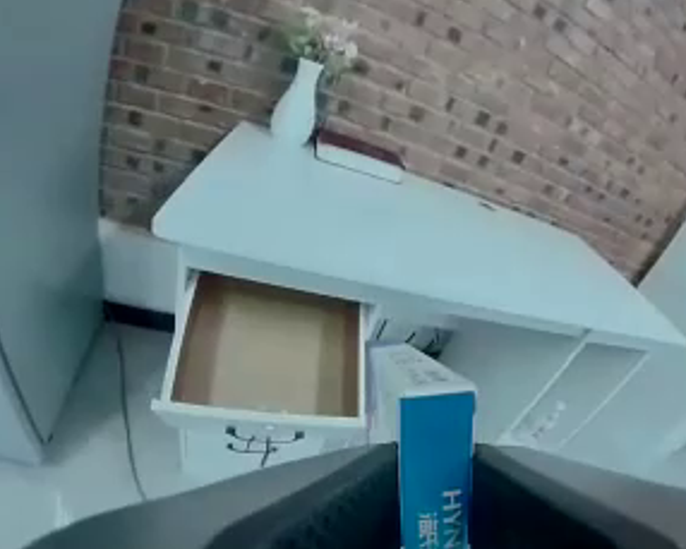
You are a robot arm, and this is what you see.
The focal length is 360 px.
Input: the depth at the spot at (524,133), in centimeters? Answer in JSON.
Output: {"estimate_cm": 106.8}
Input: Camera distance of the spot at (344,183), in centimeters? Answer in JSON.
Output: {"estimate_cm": 84.1}
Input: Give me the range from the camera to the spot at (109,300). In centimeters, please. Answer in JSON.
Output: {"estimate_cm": 126.1}
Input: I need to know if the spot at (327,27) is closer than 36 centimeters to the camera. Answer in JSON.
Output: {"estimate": false}
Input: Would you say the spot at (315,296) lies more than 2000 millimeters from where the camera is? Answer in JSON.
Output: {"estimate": false}
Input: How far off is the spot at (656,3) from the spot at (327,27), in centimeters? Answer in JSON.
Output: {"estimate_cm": 115.6}
